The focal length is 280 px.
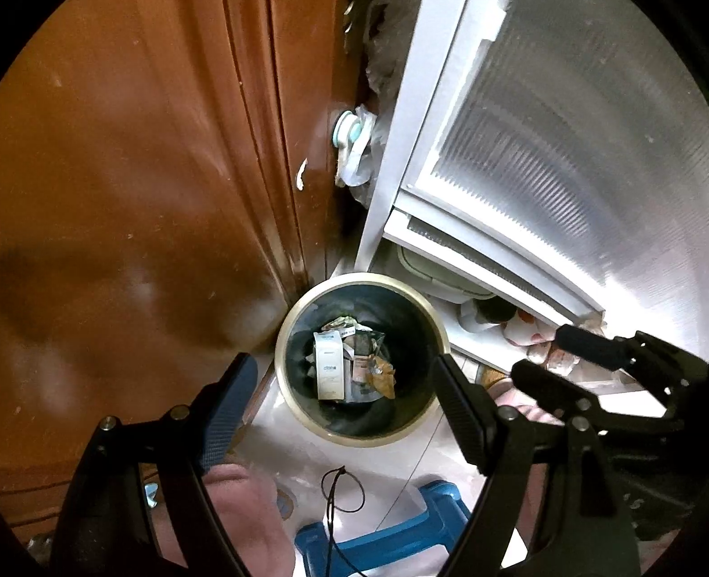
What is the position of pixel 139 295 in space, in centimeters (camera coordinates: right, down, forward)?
(-9.4, 0.3, 9.4)

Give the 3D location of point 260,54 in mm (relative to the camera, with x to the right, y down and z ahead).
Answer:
(-39, -97, 80)

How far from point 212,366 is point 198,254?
0.128m

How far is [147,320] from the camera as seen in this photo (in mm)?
107

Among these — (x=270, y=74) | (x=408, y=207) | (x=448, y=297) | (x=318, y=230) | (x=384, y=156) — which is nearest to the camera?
(x=270, y=74)

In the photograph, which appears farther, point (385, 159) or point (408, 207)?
point (408, 207)

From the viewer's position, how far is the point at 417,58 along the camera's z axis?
0.104 metres

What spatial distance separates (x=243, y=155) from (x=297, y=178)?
72 mm

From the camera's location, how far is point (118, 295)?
0.266 ft

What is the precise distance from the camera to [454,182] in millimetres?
187

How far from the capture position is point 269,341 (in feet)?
1.167

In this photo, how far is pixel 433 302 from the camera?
0.494 meters

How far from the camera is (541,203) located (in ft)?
0.514

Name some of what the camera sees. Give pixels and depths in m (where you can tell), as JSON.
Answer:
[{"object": "white carton", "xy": [329, 372], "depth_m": 0.487}, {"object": "brown wooden door", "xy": [128, 175], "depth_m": 0.062}, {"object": "white frosted-glass door", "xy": [555, 154]}, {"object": "yellow packet", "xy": [383, 379], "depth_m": 0.462}]

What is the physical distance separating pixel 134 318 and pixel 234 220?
0.257 ft

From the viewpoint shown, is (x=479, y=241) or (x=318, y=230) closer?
(x=479, y=241)

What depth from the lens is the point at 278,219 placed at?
199 millimetres

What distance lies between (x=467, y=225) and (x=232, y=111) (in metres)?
0.184
